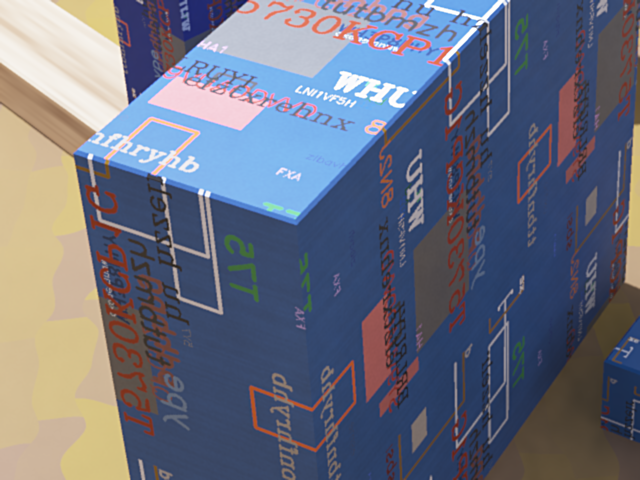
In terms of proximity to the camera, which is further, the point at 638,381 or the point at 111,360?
the point at 638,381

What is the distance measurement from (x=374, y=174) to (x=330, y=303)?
31 millimetres

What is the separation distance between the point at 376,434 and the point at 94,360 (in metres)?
0.162

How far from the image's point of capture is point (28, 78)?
694mm

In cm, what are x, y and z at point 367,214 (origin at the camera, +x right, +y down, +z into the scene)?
(1.1, -0.6, 42.3)

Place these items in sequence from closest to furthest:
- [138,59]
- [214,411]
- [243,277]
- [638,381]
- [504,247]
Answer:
[243,277]
[214,411]
[504,247]
[638,381]
[138,59]

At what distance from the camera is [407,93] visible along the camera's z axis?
42.9 cm

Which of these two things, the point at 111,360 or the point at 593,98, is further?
the point at 593,98

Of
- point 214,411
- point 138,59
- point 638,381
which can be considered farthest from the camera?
point 138,59

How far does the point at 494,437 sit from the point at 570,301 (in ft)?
0.177

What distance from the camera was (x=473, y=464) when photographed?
53.4cm

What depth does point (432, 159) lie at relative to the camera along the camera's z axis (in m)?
0.446

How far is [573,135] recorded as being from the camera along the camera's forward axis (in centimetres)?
53.0

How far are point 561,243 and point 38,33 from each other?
263 mm

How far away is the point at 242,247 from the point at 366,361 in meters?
0.056

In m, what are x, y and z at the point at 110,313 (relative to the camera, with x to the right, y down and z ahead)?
(-0.051, 0.018, 0.447)

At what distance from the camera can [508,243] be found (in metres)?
0.508

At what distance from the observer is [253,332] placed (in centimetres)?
42.2

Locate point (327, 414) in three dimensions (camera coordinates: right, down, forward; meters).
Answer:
(0.002, 0.041, 0.435)

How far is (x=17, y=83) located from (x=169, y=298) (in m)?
0.292

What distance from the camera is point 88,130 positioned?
669 millimetres

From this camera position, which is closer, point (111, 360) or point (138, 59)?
point (111, 360)

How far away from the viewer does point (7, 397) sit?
0.588m
